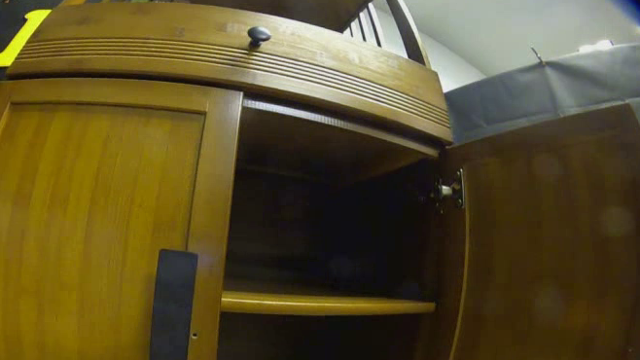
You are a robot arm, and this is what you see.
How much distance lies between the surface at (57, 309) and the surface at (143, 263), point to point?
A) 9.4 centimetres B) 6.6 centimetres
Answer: A
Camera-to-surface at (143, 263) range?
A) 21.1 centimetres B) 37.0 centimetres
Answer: A
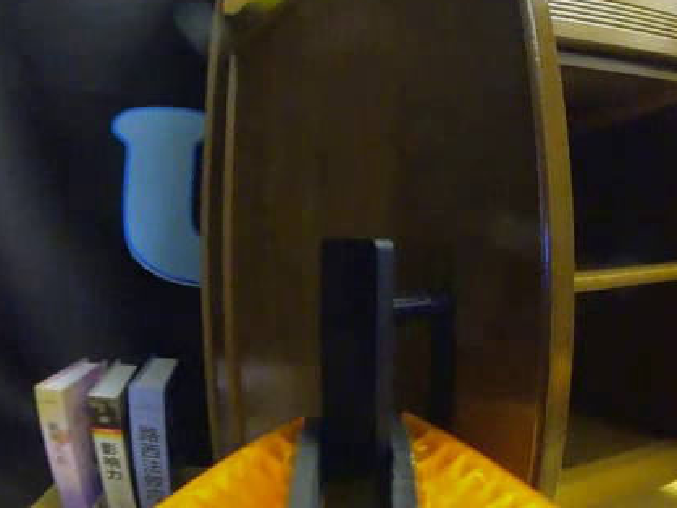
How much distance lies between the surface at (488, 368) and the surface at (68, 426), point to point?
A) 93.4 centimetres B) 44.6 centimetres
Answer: B
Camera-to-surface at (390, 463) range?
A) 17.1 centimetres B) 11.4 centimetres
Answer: B
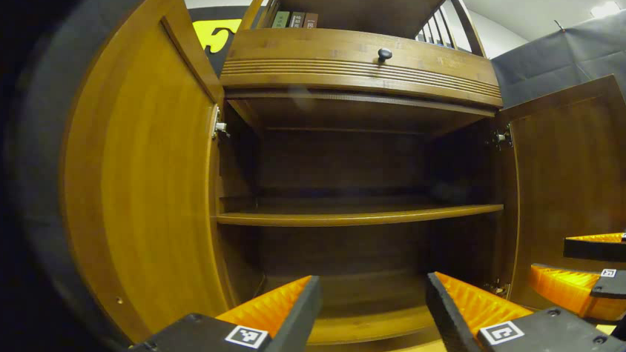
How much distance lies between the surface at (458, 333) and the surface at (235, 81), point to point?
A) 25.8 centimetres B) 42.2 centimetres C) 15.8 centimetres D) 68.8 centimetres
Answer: B
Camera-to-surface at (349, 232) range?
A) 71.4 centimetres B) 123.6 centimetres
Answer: A
